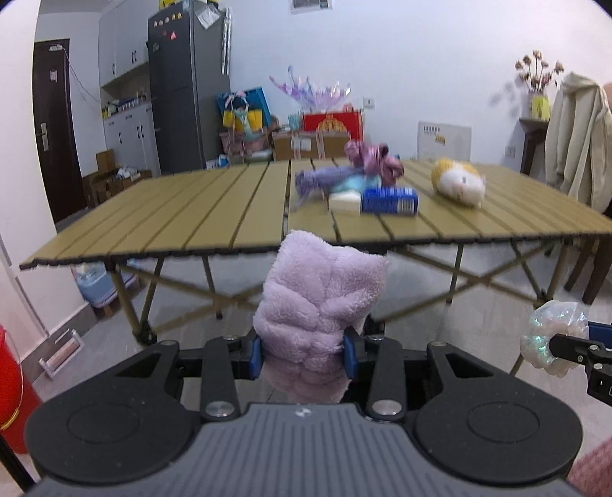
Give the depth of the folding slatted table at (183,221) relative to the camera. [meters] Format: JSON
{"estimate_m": 0.39}
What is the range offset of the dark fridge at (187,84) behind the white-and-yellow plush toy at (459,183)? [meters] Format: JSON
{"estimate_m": 1.43}
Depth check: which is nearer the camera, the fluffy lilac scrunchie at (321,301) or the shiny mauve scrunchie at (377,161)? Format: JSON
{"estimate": "fluffy lilac scrunchie"}
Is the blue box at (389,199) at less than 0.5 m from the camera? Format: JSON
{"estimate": true}
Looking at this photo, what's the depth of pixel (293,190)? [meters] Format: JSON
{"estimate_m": 0.50}
